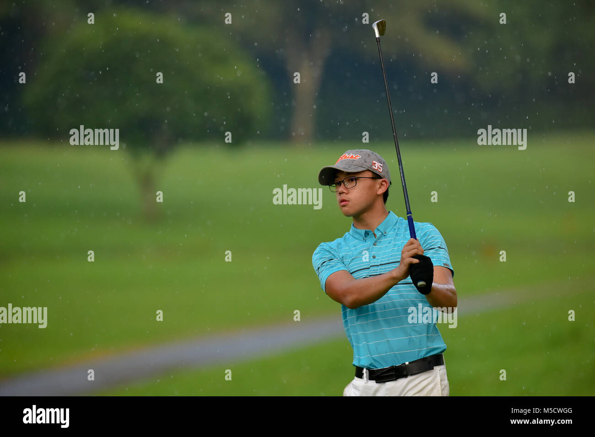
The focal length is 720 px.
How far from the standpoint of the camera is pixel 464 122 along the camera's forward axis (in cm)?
1727

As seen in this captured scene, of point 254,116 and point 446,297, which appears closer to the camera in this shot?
point 446,297

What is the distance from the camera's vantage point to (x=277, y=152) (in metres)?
17.4

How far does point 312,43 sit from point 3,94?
6928 mm

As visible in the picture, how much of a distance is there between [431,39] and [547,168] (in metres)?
4.05

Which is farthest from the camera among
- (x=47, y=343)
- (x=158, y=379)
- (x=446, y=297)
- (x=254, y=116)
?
(x=254, y=116)

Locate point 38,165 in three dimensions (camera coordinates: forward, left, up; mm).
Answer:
(16422, 5888, 1203)

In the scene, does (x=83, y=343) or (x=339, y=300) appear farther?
(x=83, y=343)

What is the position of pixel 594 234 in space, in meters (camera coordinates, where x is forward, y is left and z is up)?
(15.31, -6.31, -0.33)

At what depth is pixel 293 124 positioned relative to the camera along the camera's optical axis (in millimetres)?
17328

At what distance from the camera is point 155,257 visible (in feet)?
50.8

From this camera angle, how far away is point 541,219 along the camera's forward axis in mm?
16250

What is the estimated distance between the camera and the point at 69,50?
14125 mm

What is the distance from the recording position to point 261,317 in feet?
43.4

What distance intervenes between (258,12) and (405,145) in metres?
4.62

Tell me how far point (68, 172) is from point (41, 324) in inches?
209

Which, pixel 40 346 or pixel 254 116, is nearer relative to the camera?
pixel 40 346

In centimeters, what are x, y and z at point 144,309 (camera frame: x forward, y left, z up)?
(1338, 283, -168)

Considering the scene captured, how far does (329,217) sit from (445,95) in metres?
4.02

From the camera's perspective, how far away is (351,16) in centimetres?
1689

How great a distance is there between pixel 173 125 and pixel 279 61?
305cm

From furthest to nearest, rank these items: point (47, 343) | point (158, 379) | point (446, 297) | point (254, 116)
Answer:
point (254, 116), point (47, 343), point (158, 379), point (446, 297)

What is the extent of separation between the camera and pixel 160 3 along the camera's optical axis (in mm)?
16547
